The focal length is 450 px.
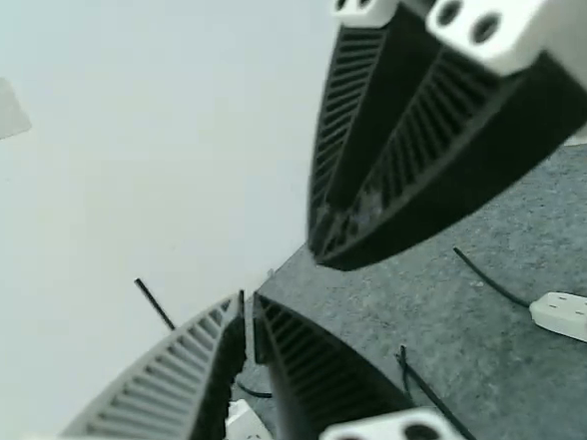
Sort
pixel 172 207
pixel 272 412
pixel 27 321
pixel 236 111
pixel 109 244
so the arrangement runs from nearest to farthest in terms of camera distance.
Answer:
1. pixel 272 412
2. pixel 27 321
3. pixel 109 244
4. pixel 172 207
5. pixel 236 111

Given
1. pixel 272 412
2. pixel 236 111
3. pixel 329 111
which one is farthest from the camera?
pixel 236 111

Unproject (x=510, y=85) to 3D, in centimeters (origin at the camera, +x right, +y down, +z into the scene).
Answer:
(3.4, -2.1, 7.2)

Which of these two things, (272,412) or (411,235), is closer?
(411,235)

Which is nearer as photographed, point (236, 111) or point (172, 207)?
point (172, 207)

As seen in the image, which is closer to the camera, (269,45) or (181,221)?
(181,221)

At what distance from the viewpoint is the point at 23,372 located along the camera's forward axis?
0.461m

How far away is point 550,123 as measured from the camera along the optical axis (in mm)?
77

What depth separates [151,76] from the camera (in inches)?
22.66

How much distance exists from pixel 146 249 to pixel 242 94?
27.2cm

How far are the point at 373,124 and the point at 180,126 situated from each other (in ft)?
1.730

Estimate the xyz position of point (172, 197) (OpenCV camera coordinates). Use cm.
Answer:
(-15.8, -3.0, 58.7)

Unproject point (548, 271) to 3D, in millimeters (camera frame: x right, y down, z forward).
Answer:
(242, 49, 430)

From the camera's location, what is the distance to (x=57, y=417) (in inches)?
18.82

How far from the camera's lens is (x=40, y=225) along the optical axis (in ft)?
1.580

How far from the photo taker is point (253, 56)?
2.258ft

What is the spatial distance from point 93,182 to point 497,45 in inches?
20.61

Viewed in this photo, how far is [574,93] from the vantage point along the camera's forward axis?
0.075 m

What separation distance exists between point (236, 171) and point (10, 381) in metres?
0.372

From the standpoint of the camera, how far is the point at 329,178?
4.80 inches

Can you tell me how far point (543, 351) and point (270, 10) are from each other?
61.1cm

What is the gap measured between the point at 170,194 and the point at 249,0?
12.93 inches

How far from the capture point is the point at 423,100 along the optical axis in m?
0.090
